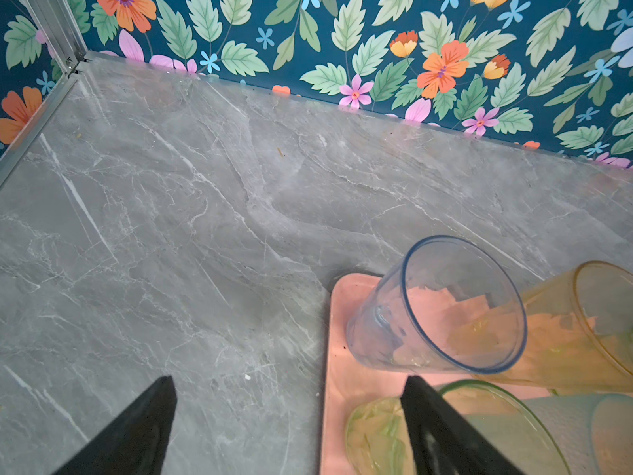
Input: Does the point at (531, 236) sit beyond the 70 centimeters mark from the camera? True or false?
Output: False
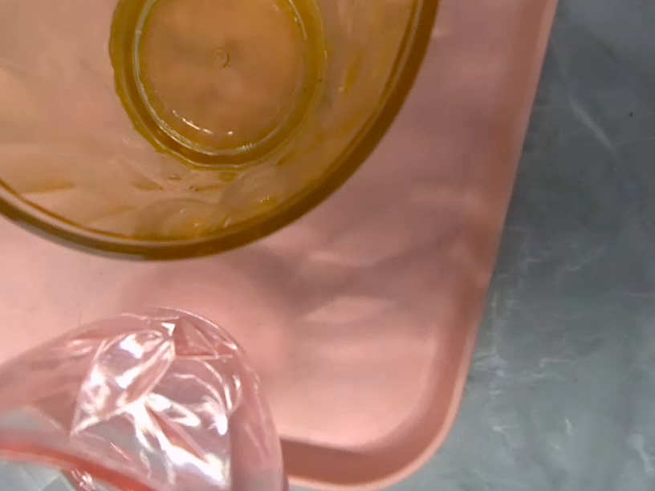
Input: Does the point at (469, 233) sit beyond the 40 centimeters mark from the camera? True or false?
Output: False
